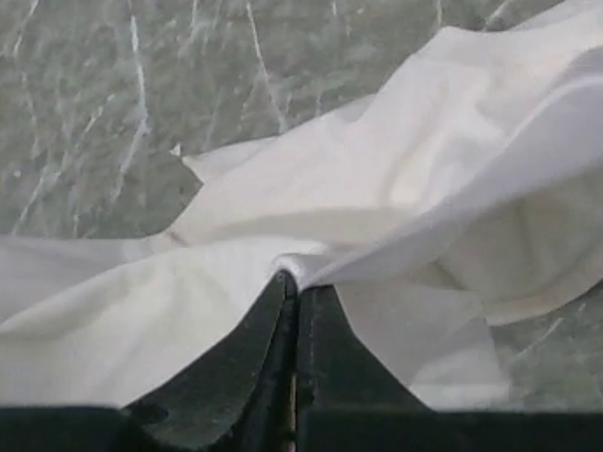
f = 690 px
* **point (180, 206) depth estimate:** 20.0 inches
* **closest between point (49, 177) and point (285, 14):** point (285, 14)
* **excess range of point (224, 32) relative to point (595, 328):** 5.8 inches
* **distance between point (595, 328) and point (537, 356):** 1.3 inches
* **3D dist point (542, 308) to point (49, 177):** 16.2 inches
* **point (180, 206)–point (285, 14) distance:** 6.2 inches
